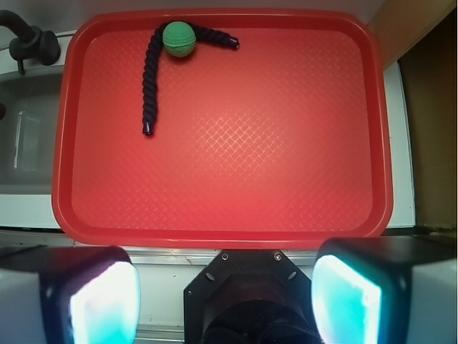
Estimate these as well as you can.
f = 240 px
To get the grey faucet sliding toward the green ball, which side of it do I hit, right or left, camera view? Left.
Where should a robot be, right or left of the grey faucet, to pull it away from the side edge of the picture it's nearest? Right.
